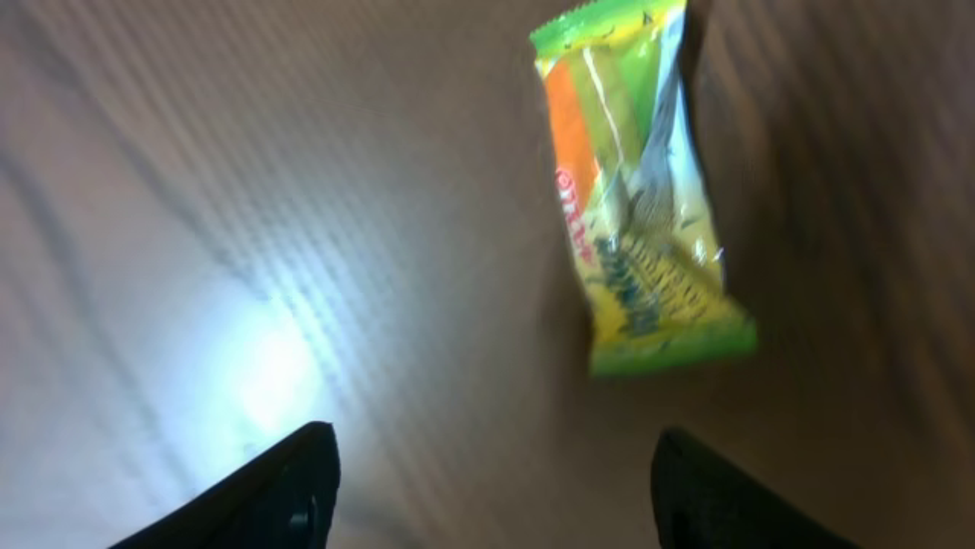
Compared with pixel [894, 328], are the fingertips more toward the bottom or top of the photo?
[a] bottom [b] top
a

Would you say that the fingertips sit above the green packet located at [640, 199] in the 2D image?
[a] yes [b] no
b

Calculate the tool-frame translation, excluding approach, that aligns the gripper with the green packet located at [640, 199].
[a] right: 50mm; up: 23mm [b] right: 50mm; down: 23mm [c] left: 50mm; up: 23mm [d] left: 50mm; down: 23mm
a

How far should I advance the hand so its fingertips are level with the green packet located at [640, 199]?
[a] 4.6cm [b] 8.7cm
b

